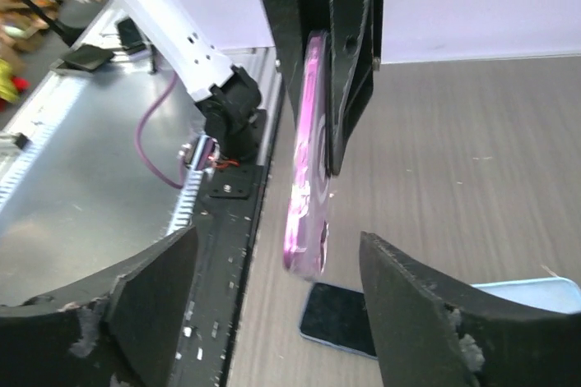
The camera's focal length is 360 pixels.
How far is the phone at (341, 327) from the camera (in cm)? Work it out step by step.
Real size ≈ 7.1 cm
Opposite edges: (336, 348), (351, 290)
Apparent size = √((351 − 336)² + (348 − 290)²) = 60 px
Depth = focal length × real size / apparent size = 360 × 7.1 / 60 = 42.6 cm
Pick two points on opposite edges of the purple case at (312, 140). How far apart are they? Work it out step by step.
Real size ≈ 14.4 cm
Opposite edges: (302, 277), (321, 32)
Apparent size = √((321 − 302)² + (277 − 32)²) = 246 px
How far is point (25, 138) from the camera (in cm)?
71.2
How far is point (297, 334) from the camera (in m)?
0.43
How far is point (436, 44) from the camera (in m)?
0.70
